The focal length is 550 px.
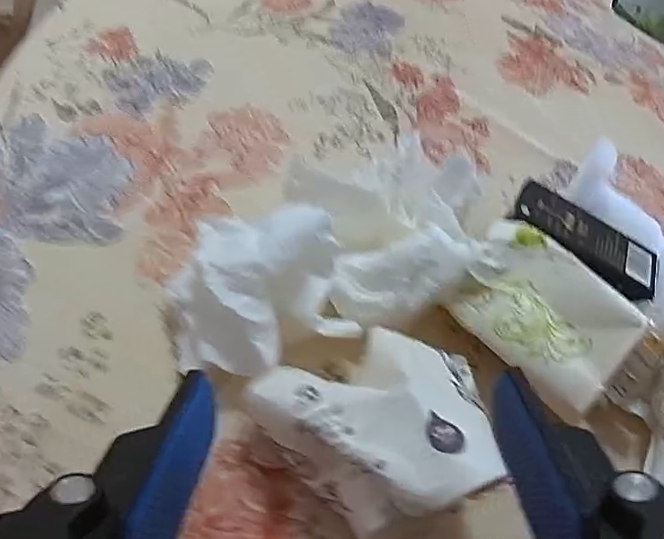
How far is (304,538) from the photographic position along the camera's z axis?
17.0 centimetres

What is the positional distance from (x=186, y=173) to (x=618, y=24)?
2.528 ft

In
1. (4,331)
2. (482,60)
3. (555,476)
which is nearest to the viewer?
(555,476)

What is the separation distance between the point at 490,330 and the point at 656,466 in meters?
0.094

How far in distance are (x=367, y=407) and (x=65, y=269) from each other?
0.470 feet

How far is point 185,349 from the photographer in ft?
0.669

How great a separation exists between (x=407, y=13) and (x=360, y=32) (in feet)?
0.318

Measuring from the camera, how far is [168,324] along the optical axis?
0.700ft

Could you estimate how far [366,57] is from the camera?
408 mm

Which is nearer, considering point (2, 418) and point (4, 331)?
point (2, 418)

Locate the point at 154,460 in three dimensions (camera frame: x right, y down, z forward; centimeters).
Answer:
(-3.1, 3.3, 8.8)

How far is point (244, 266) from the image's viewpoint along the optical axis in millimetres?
192

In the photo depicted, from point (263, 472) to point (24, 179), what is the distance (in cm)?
18.4

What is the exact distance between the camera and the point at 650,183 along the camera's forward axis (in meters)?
0.394

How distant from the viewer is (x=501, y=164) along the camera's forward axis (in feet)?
1.151

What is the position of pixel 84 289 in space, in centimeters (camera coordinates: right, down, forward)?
(-10.2, 0.9, 21.4)

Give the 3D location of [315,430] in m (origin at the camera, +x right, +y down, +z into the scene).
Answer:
(-0.005, 0.048, 0.161)

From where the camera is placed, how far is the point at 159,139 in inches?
11.31

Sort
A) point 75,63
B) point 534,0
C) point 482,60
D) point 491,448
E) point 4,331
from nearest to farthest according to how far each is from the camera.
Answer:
point 491,448 → point 4,331 → point 75,63 → point 482,60 → point 534,0

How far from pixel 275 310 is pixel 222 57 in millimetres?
235

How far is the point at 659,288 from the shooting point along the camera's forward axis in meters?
0.249

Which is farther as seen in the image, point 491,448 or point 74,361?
point 74,361

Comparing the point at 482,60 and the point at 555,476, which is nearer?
the point at 555,476
